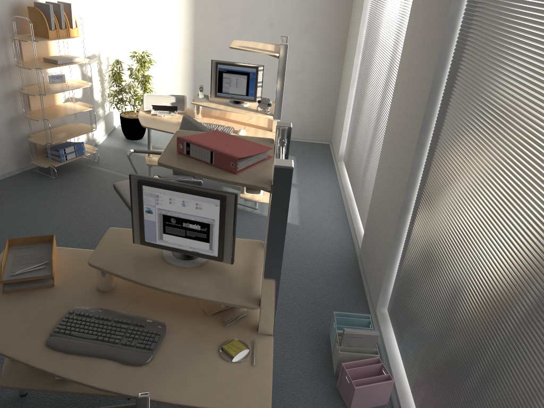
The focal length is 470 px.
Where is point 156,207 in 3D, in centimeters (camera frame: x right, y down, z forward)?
(-54, 2, 220)

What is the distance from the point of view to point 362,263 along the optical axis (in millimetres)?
3983

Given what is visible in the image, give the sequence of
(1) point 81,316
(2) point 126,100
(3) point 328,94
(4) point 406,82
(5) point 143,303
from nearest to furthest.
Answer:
(1) point 81,316, (5) point 143,303, (4) point 406,82, (2) point 126,100, (3) point 328,94

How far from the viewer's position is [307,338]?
3.17 m

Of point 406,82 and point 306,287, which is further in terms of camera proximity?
point 306,287

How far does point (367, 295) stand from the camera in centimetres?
362

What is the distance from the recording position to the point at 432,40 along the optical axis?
2.71 meters

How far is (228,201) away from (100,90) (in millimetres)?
4374

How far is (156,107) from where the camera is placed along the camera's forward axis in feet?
16.0

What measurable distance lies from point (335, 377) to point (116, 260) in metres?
1.52

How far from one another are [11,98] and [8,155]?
23.3 inches

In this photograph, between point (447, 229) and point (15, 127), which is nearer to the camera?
point (447, 229)

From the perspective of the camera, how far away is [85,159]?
5.42 meters

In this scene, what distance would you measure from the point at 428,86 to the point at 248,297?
5.24 feet

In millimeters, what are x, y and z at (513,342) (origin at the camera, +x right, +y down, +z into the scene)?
(883, 506, 1724)

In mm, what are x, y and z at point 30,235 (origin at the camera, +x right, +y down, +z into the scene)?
(-2036, 266, 3965)

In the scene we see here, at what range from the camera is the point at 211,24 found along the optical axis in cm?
594

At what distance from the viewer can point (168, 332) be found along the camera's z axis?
2.10 meters

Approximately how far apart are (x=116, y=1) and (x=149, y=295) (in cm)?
479

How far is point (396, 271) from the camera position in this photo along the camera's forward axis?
3.26 metres

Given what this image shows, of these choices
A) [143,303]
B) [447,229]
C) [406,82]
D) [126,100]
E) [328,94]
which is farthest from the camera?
[328,94]

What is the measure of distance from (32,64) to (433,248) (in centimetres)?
409

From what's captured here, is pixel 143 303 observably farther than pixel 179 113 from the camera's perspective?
No
